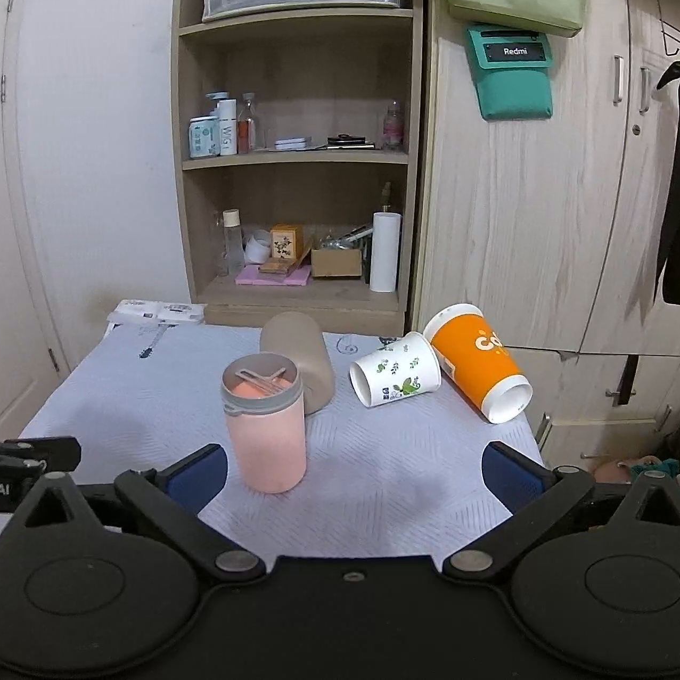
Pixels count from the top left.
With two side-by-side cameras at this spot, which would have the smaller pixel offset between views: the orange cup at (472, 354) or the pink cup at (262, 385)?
The orange cup.
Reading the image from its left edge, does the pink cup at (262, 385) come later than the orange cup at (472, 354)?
No.
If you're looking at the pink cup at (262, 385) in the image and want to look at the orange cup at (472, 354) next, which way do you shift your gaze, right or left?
Right.
